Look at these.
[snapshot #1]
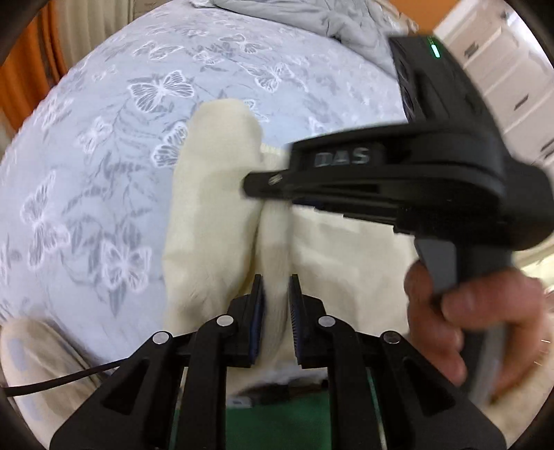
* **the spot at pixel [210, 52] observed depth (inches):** 14.7
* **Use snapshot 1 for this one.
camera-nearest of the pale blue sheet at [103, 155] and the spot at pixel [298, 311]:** spot at pixel [298, 311]
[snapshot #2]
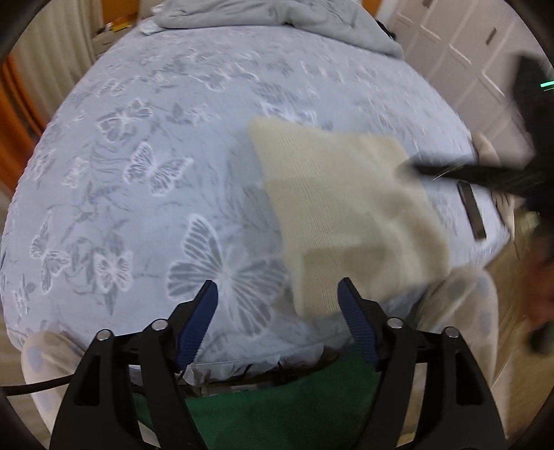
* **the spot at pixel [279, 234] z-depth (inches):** 11.0
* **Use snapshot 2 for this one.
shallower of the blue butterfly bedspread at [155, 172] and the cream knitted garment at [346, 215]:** cream knitted garment
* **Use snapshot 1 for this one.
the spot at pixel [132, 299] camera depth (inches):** 7.3
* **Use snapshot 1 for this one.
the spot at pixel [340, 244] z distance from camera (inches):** 11.4
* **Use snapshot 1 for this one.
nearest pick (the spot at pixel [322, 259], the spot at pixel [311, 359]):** spot at pixel [311, 359]
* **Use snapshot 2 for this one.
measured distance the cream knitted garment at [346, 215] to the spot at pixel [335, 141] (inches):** 4.8
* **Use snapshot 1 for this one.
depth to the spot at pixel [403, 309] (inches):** 11.8
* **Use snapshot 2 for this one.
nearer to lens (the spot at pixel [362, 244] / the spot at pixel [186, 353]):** spot at pixel [186, 353]
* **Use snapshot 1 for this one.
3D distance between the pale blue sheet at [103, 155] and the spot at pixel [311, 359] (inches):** 13.1
